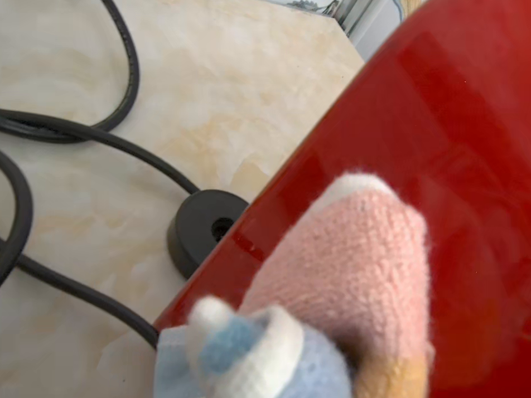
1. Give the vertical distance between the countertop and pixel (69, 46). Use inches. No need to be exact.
0
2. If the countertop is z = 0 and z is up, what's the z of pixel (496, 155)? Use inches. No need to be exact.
7
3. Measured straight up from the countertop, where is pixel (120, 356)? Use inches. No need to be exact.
0
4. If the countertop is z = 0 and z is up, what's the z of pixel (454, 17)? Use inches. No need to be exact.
7
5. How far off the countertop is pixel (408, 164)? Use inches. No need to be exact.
6
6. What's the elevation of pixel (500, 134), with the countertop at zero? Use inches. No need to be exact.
7
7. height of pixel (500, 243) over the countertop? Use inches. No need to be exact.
6
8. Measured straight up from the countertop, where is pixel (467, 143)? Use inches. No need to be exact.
6
